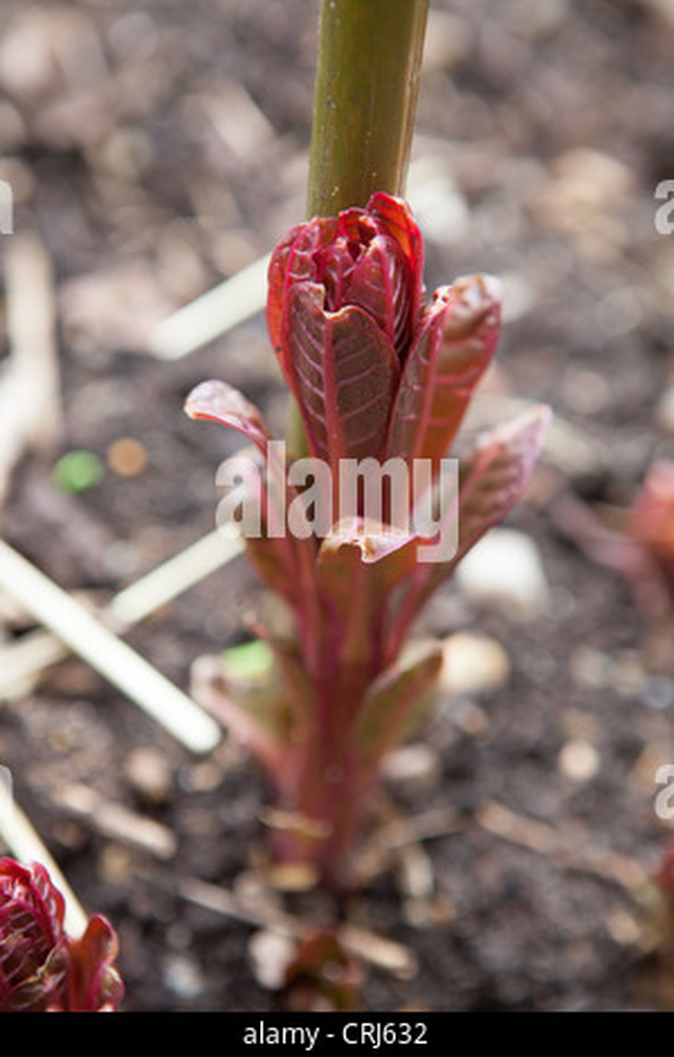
Input: How far apart, point to point, are the young red leaf at [263, 500] and the unfurling leaf at [445, 367], in inches?
Output: Roughly 1.2 in
Input: Quick one: depth of the unfurling leaf at [445, 367], in inches?
Output: Roughly 9.6 in
Input: the emerging bud at [376, 336] vs point [43, 338], which is further away
Output: Point [43, 338]
Input: closest to cam between the red leaf at [479, 504] and point [246, 812]?
Output: The red leaf at [479, 504]
Input: Range to the young red leaf at [263, 500], in inches?
Output: Roughly 9.9 in
Input: What's the spatial distance between the emerging bud at [376, 336] and point [502, 639], in inches?
Output: Roughly 4.7 in
Input: Tell me how far it is between point [43, 338] and the red leaf at [479, 504]. (Unit: inches)
Output: Roughly 5.5 in
Input: distance from camera to point [502, 639], in inches?
Output: Roughly 13.2 in
